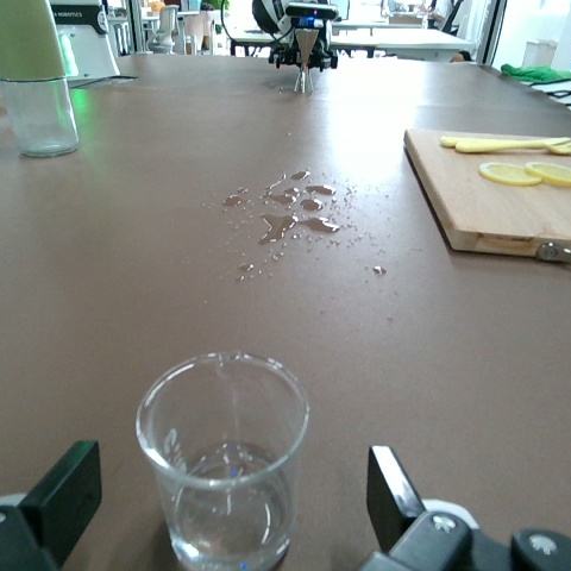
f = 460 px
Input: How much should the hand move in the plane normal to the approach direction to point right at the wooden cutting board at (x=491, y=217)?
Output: 0.188m right, 0.092m up
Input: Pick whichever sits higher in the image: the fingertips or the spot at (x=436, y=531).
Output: The fingertips
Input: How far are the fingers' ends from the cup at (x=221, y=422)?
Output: Approx. 0.028m
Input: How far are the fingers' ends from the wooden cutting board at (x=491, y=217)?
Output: Approx. 0.293m
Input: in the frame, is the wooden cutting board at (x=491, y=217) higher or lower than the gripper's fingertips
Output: Higher
